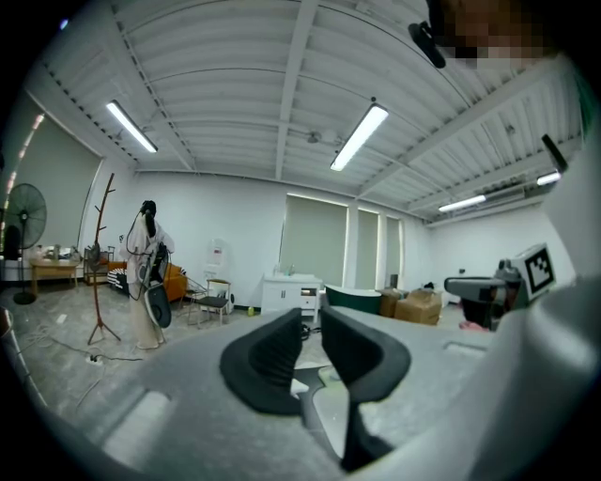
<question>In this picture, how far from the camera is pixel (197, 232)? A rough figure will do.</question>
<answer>About 2.4 m.</answer>
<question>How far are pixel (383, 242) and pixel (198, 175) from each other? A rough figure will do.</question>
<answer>About 4.7 m.</answer>
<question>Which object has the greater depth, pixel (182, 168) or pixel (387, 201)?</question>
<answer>Pixel (387, 201).</answer>
